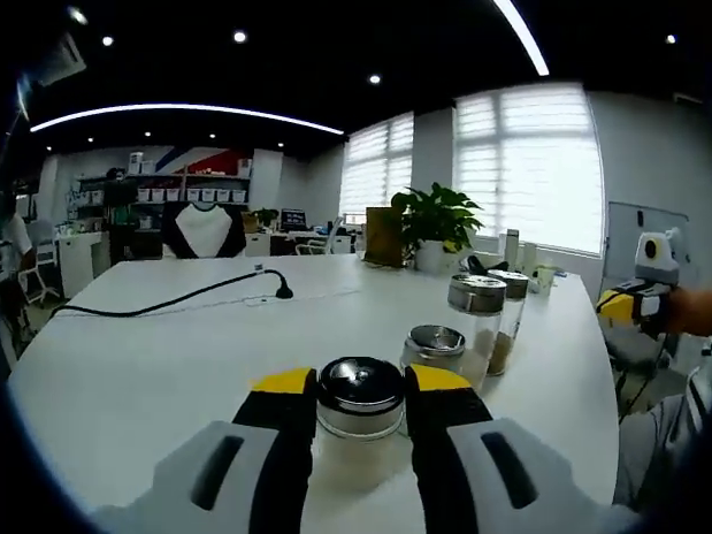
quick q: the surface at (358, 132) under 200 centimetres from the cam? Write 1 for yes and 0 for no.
0
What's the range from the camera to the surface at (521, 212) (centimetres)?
191 centimetres
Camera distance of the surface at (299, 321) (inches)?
15 inches
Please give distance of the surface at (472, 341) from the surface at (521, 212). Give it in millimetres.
2370 millimetres
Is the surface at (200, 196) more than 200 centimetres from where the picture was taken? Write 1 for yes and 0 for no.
1
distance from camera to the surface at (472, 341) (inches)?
7 inches
